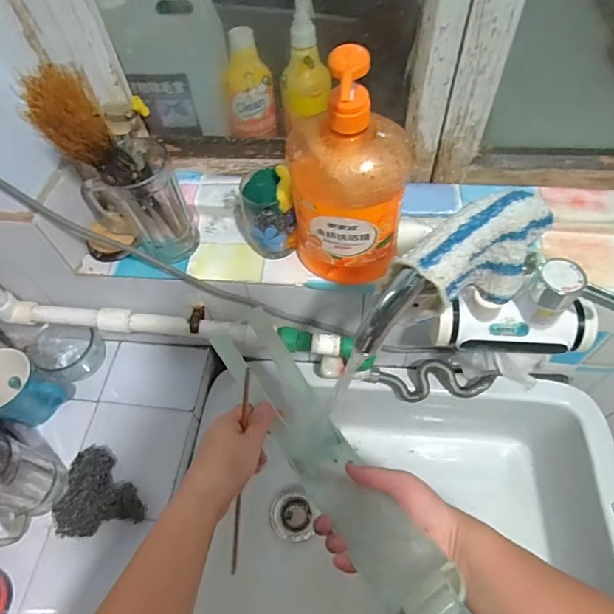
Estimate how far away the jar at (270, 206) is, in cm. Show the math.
Endpoints: (259, 169), (272, 259)
Real size ~ 11.0 cm
Size in the image = sqrt((272 - 259)**2 + (259 - 169)**2) = 91 px
Focal length ~ 450 px
Depth = focal length * real size / size in the image = 450 * 11.0 / 91 = 54.4 cm
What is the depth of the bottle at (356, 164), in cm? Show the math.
Endpoints: (351, 43), (351, 285)
Real size ~ 24.5 cm
Size in the image = 285 - 43 = 242 px
Depth = focal length * real size / size in the image = 450 * 24.5 / 242 = 45.6 cm
